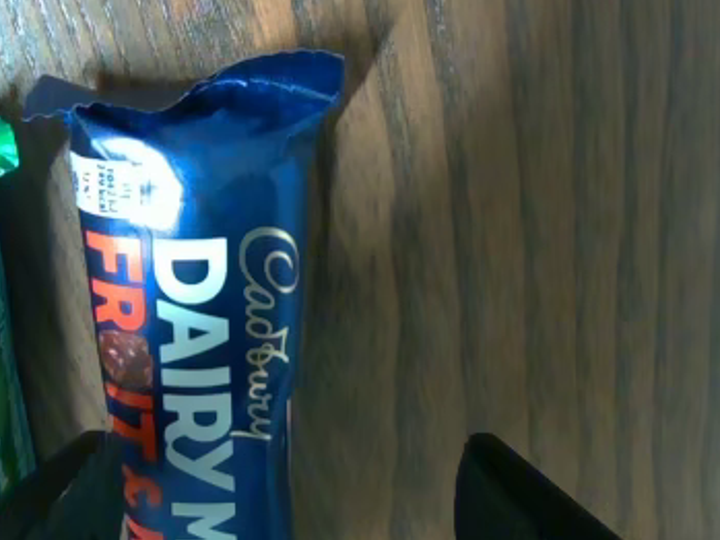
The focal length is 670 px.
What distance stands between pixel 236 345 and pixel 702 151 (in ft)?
0.304

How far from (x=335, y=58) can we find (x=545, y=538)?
0.060 metres

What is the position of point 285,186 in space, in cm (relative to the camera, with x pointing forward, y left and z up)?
(8.6, 1.0, 1.1)

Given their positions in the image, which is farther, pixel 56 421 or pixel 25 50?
pixel 56 421

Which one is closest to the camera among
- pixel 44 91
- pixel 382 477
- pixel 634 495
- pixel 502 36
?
pixel 44 91

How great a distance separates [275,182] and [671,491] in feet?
0.426

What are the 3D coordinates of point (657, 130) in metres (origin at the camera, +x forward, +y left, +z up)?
(0.123, -0.052, 0.025)

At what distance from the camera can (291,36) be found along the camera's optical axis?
0.098m

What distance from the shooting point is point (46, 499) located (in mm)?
70

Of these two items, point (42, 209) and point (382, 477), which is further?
point (382, 477)

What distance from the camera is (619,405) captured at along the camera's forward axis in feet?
0.486

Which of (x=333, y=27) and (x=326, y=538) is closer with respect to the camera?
(x=333, y=27)

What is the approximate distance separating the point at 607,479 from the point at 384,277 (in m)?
0.077

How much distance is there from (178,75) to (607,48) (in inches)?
2.76

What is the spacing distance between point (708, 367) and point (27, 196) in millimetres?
139

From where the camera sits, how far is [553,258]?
128mm

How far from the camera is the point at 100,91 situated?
0.301 feet

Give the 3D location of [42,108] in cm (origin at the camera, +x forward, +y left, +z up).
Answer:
(8.4, 4.2, 2.1)

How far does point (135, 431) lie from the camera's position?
94 millimetres

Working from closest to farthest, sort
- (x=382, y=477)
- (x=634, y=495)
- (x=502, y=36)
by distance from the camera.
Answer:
1. (x=502, y=36)
2. (x=382, y=477)
3. (x=634, y=495)

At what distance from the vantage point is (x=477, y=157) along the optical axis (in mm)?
115

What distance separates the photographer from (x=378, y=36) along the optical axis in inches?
4.01

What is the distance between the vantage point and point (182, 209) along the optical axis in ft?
0.267
